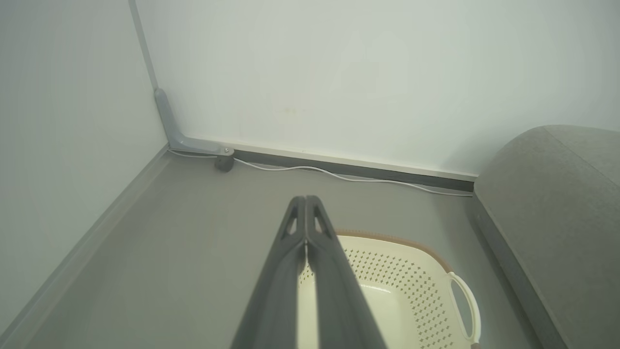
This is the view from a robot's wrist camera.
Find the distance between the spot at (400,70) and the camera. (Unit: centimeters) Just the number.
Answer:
61.8
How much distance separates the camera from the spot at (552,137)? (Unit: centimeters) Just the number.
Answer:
50.1
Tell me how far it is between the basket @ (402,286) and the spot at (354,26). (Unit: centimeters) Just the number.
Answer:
61.6
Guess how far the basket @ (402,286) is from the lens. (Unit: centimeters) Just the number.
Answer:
52.6
